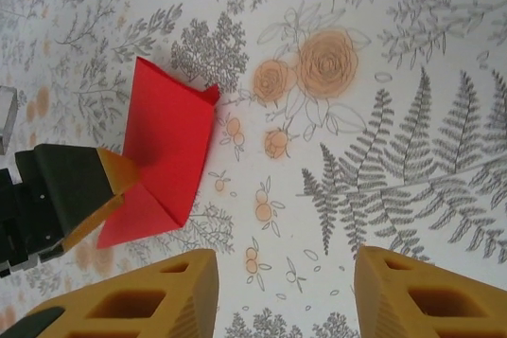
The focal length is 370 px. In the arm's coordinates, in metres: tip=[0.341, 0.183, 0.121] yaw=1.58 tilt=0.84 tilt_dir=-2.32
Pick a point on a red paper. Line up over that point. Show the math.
Red paper: pixel (171, 115)
Where the gripper would land: (426, 216)
Error right in the image: about -0.181 m
Error up in the image: about 0.063 m
Image right, in the arm's axes = (cos(yaw), sin(yaw)) = (cos(1.58), sin(1.58)) = (-0.009, 1.000)
Image up, in the arm's axes = (-sin(yaw), cos(yaw)) = (-1.000, -0.009)
Move = error right * image right + error up * image up = -0.181 * (-0.009, 1.000) + 0.063 * (-1.000, -0.009) = (-0.061, -0.182) m
New position = tip + move = (0.341, 0.183) + (-0.061, -0.182) = (0.280, 0.001) m
Distance to move = sqrt((-0.061)^2 + (-0.182)^2) = 0.192 m
Lined up to begin with (within 0.02 m)? 0.192 >= 0.02, so no
